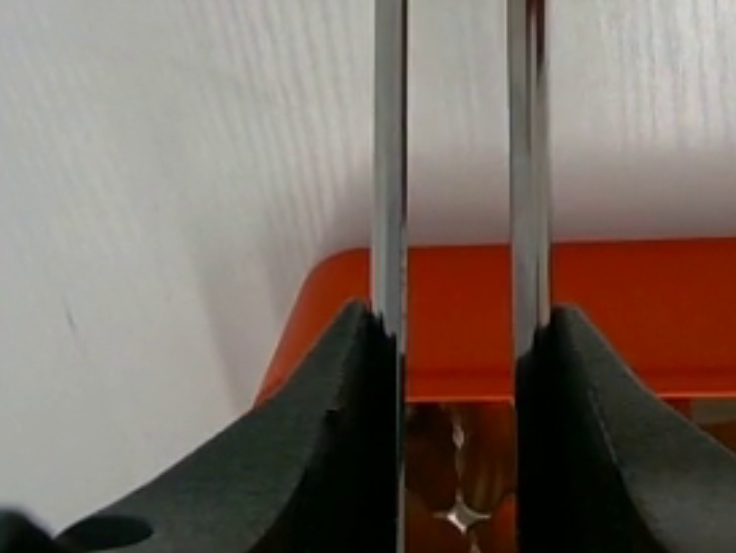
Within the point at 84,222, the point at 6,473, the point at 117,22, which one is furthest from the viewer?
the point at 6,473

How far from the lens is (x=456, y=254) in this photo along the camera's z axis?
0.282 metres

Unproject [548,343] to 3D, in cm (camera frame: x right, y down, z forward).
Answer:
(2.2, 0.8, 12.7)

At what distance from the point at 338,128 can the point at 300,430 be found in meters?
0.180

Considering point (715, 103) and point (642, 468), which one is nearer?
point (642, 468)

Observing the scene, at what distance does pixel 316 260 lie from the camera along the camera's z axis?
0.298 meters

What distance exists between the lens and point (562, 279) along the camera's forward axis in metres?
0.266

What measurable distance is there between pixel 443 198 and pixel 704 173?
0.068 metres

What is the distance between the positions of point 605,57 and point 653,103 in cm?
1.7

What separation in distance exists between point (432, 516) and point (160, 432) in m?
0.106

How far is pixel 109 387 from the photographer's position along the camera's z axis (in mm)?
340

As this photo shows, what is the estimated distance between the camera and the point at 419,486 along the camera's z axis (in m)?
0.277

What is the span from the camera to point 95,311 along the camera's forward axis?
1.062 feet

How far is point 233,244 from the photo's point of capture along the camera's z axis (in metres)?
0.300

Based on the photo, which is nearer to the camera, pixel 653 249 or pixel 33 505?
pixel 653 249

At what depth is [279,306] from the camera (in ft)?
1.014

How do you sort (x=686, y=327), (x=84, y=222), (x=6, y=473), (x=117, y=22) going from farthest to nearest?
(x=6, y=473), (x=84, y=222), (x=117, y=22), (x=686, y=327)

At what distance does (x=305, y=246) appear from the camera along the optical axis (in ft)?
0.969

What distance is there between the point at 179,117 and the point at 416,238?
2.75 inches

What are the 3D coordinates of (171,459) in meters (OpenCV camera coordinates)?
(-0.062, 0.058, 0.355)

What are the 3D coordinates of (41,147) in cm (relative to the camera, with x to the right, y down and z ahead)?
(-8.7, -3.5, 29.3)

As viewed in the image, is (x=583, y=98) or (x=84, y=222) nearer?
(x=583, y=98)

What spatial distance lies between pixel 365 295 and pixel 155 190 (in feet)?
0.217
